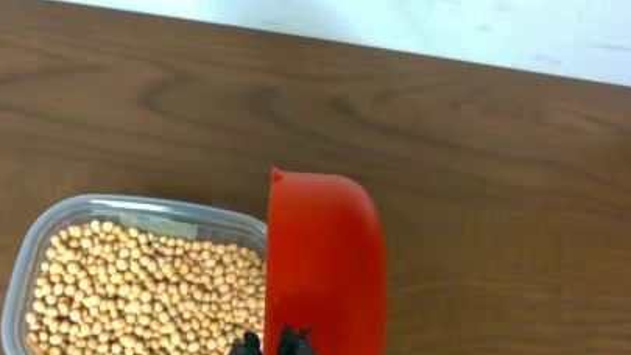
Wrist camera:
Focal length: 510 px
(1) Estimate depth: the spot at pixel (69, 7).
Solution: approx. 432 mm
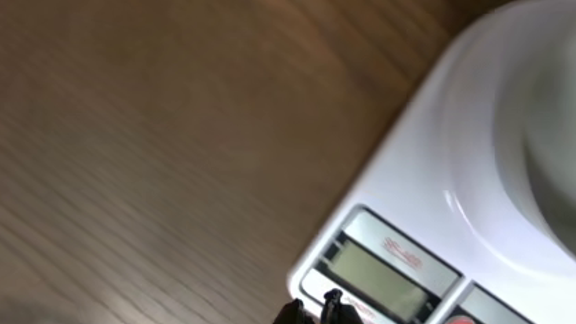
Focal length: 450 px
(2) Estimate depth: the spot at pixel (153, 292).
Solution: approx. 240 mm
